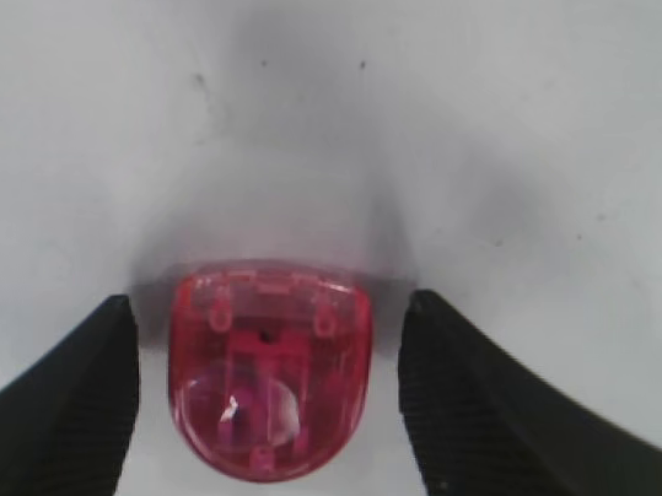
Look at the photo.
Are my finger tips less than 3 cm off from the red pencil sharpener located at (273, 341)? Yes
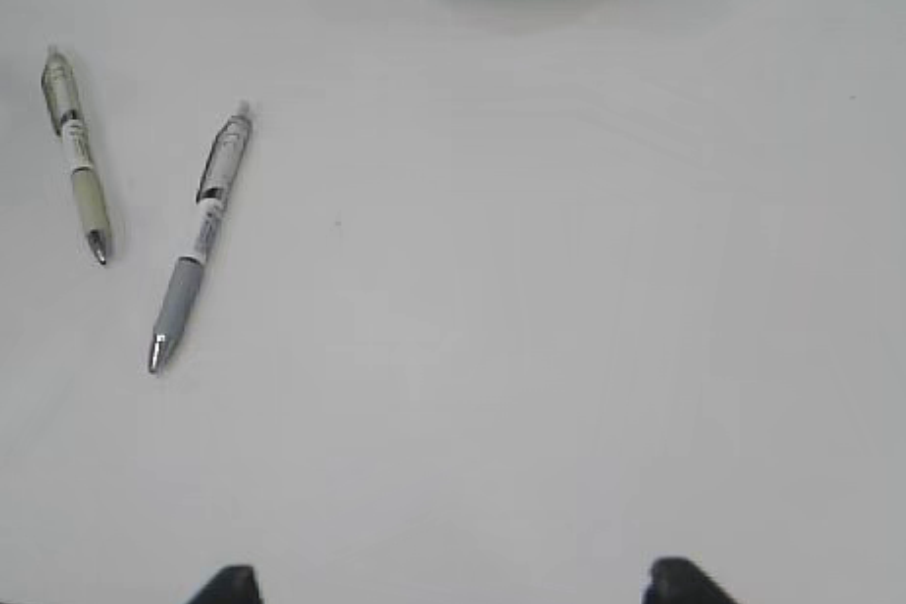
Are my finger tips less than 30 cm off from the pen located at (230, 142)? No
